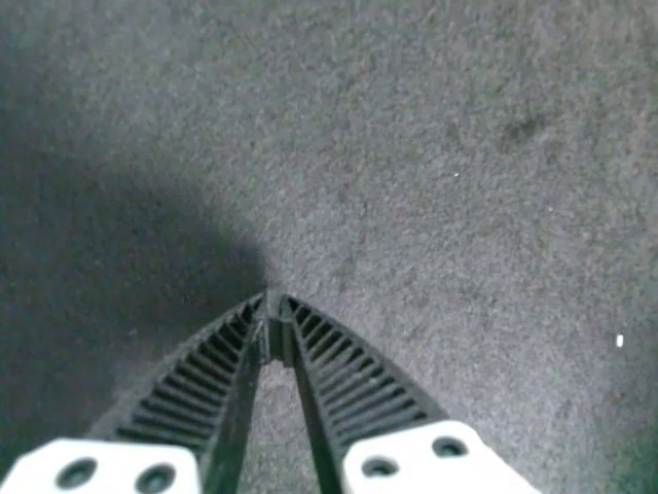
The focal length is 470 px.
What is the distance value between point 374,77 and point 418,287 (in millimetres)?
66

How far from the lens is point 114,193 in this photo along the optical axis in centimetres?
13.7

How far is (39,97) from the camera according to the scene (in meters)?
0.134

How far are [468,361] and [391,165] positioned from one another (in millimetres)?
65

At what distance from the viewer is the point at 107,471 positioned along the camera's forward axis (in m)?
0.070

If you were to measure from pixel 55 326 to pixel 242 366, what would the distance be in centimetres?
7.0

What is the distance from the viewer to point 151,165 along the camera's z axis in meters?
0.137

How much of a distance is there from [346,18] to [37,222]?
0.110 meters

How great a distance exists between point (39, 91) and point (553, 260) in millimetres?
165

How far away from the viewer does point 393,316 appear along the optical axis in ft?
0.462

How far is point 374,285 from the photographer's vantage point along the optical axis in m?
0.142

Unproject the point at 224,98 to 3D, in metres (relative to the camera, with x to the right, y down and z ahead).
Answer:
(-0.028, -0.042, 0.139)

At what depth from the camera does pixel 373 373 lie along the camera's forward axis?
0.318ft

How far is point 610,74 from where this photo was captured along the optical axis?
0.495 feet

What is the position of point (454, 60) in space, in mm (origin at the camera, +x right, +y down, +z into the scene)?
(42, -56, 146)

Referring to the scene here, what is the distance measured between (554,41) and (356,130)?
71mm

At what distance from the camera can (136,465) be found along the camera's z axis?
7.1 centimetres

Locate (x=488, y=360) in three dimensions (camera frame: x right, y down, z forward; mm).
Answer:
(53, 38, 148)
